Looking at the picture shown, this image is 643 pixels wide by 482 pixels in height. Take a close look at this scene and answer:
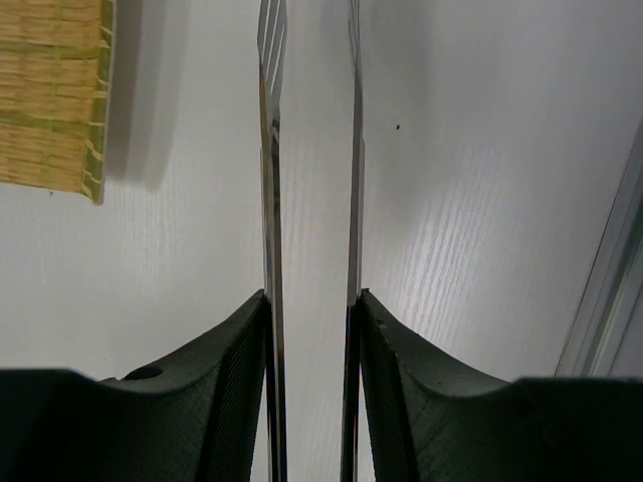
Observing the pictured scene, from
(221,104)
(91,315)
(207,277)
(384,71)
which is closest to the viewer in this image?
(384,71)

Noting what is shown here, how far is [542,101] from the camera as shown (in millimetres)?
205

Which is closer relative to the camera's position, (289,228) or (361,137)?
(361,137)

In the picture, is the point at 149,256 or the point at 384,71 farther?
the point at 149,256

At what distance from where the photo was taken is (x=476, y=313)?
0.243 meters

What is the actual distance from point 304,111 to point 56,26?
161 millimetres

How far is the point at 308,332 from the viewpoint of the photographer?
0.888 ft

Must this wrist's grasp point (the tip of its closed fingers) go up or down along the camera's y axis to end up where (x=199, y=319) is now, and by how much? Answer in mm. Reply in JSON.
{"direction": "down", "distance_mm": 35}

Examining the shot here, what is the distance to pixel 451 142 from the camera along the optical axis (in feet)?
0.720

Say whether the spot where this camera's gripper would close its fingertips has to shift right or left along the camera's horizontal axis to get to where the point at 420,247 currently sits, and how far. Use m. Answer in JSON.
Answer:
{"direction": "right", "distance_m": 0.064}

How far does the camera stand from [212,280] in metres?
0.274

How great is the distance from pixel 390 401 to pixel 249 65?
212mm

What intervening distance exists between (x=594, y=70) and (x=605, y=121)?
0.026 m

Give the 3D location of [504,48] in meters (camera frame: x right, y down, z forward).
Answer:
(0.095, -0.101, 0.202)

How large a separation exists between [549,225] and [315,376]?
0.178m

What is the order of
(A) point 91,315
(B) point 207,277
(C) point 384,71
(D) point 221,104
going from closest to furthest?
1. (C) point 384,71
2. (D) point 221,104
3. (B) point 207,277
4. (A) point 91,315

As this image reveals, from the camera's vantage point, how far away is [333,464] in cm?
29.8

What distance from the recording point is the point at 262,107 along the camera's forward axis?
0.771 ft

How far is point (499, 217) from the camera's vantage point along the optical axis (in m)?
0.225

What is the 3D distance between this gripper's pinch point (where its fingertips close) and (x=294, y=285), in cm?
11.5

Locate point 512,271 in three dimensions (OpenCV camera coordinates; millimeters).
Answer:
(113, 16, 232)

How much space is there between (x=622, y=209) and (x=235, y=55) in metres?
0.234

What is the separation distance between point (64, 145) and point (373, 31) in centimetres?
19.7

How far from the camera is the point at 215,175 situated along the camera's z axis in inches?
9.96

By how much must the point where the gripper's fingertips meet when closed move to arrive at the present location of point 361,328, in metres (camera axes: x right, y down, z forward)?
(0.016, 0.007, -0.023)

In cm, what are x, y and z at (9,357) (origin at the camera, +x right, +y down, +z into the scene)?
(-26.9, 9.8, 33.6)
